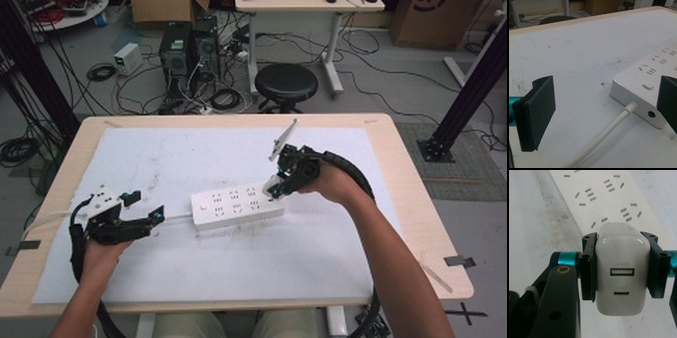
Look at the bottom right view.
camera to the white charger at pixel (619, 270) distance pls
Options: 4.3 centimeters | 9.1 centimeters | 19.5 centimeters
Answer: 9.1 centimeters
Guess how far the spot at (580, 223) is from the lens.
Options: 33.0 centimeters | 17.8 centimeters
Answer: 17.8 centimeters
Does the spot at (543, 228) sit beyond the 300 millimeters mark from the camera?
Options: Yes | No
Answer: No
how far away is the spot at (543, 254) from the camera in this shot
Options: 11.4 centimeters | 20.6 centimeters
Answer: 20.6 centimeters
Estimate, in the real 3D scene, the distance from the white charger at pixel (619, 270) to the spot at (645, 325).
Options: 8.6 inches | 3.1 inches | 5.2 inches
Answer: 5.2 inches
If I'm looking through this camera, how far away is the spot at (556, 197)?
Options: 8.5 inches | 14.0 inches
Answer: 8.5 inches
